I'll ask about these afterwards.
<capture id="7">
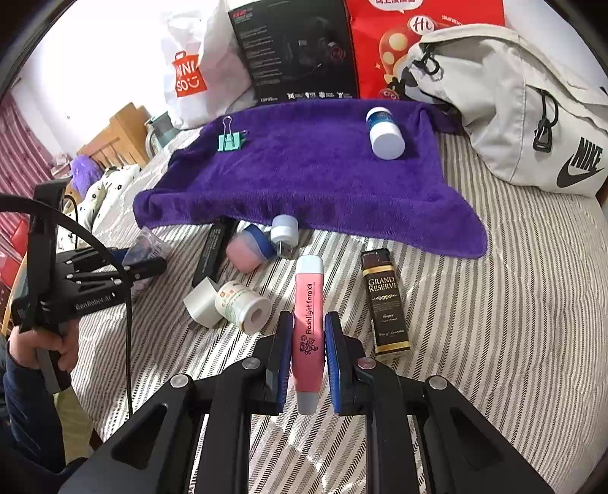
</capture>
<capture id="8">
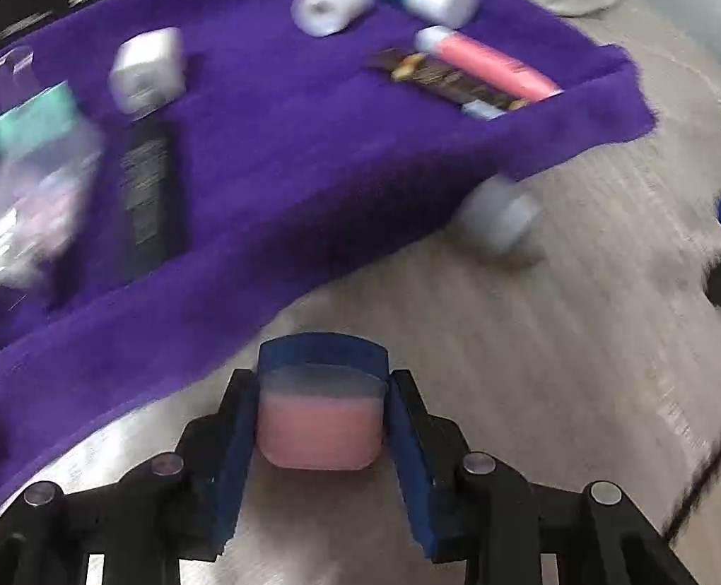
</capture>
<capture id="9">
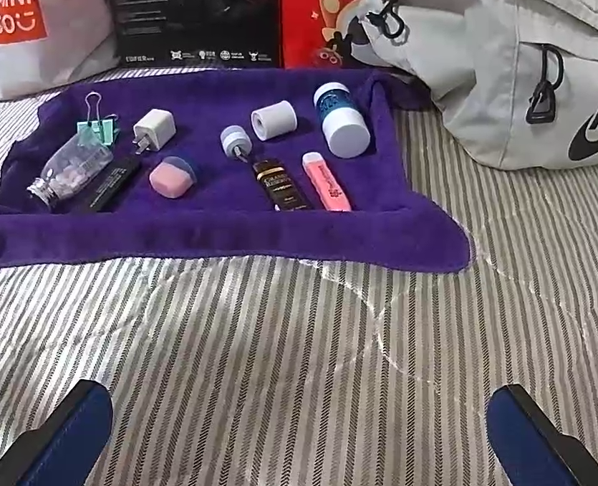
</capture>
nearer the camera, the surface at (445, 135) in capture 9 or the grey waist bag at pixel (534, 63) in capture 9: The grey waist bag at pixel (534, 63) in capture 9
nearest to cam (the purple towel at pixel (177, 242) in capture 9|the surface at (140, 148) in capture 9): The purple towel at pixel (177, 242) in capture 9
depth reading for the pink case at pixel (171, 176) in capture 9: 0.334 m
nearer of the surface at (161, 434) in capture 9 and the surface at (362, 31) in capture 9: The surface at (161, 434) in capture 9
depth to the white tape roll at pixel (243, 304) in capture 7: 0.147 m
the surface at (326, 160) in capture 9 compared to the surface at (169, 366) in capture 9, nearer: The surface at (169, 366) in capture 9
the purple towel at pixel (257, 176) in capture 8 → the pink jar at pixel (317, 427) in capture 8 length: 0.100 m
